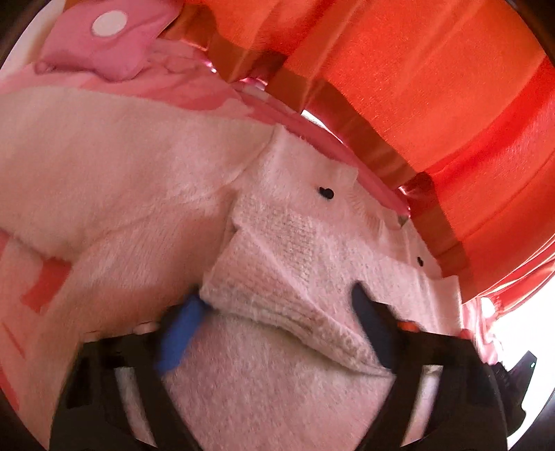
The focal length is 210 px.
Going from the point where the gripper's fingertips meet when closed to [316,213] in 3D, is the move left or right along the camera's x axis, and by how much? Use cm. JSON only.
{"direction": "right", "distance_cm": 3.9}

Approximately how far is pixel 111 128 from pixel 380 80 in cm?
31.5

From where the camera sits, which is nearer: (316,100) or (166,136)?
(166,136)

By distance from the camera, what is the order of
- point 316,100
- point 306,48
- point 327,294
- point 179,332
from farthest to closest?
point 316,100
point 306,48
point 327,294
point 179,332

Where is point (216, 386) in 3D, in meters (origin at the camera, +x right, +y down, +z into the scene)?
(-0.032, 0.084, 0.085)

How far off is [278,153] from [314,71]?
0.466 feet

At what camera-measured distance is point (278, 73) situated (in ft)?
0.808

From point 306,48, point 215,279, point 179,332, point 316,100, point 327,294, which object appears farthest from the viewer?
point 316,100

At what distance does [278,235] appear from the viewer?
0.161m

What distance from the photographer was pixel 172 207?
0.130 meters

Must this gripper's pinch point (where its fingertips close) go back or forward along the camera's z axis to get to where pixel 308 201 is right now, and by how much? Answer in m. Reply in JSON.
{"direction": "forward", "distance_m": 0.080}

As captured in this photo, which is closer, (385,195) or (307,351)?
(307,351)

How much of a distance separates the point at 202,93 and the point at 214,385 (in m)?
0.296

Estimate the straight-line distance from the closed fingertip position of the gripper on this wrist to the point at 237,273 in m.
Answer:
0.032

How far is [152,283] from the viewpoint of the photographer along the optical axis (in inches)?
3.91

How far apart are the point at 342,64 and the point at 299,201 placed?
207mm

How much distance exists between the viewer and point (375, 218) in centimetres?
27.2

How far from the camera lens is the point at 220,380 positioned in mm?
89

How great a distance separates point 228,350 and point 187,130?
7.25 inches

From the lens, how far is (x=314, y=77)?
237 millimetres

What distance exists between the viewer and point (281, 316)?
112 millimetres

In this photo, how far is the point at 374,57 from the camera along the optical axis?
18.7cm

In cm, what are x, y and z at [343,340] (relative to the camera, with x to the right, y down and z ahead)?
(4.2, 7.1, 11.5)

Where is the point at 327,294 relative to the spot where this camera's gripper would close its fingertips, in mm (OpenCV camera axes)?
(39, 17, 24)

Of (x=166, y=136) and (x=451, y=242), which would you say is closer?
(x=166, y=136)

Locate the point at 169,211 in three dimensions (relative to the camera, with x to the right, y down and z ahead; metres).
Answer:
(-0.071, -0.010, 0.127)

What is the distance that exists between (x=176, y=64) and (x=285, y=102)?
17.8cm
